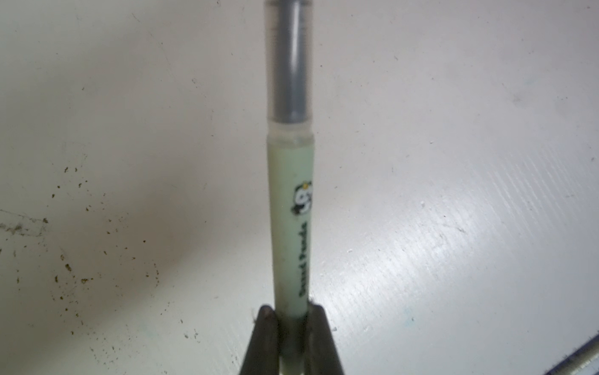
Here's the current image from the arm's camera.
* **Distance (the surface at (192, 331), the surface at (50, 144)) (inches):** 5.9
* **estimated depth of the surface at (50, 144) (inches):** 7.3
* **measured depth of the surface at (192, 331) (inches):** 7.6
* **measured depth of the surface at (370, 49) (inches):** 7.5
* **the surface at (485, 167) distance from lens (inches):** 7.7
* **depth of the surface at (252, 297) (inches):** 7.6
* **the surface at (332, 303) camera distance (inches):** 7.7
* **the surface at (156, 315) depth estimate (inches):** 7.6
